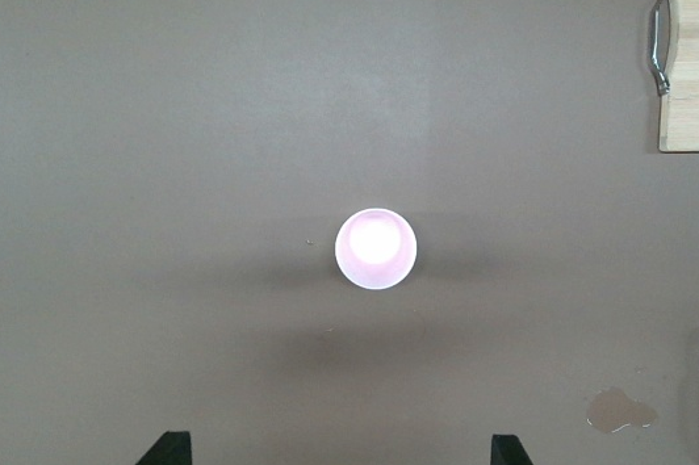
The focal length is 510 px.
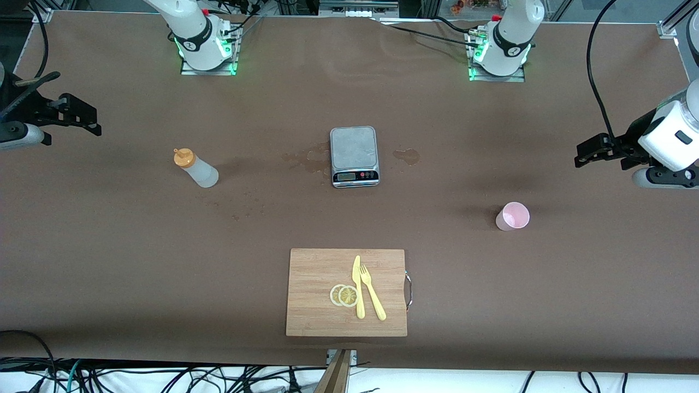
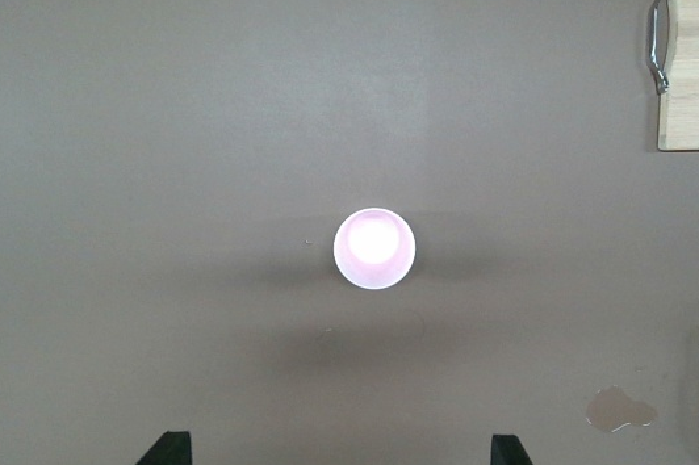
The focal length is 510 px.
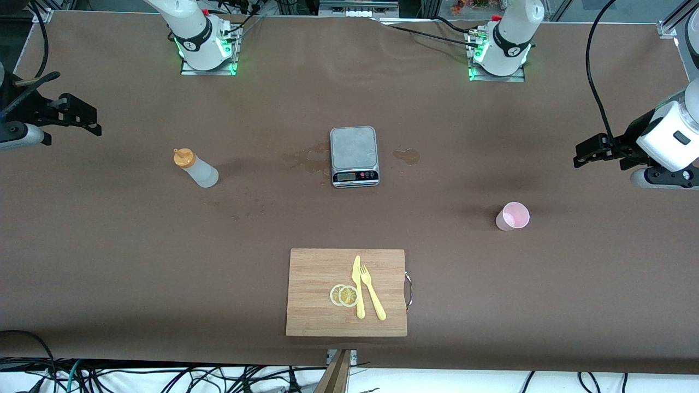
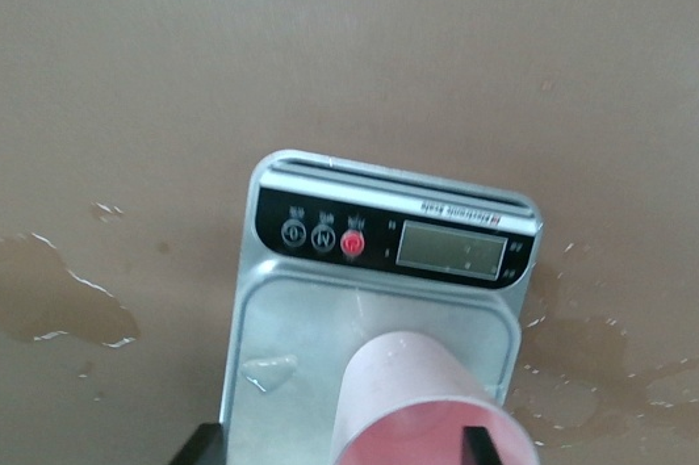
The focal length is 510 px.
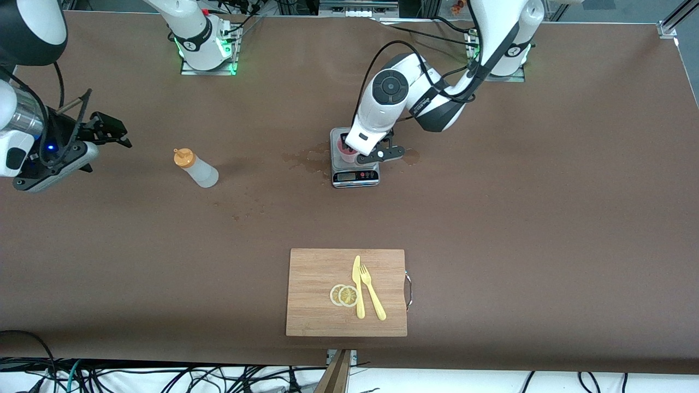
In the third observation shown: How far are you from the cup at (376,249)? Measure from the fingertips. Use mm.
That's about 390 millimeters.
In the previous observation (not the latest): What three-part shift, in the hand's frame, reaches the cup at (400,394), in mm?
Approximately 19 millimeters right, 12 millimeters up and 14 millimeters forward.
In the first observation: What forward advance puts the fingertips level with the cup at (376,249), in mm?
Around 389 millimeters to go.
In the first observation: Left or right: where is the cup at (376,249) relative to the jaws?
Looks like right.
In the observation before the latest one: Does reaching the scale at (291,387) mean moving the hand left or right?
left
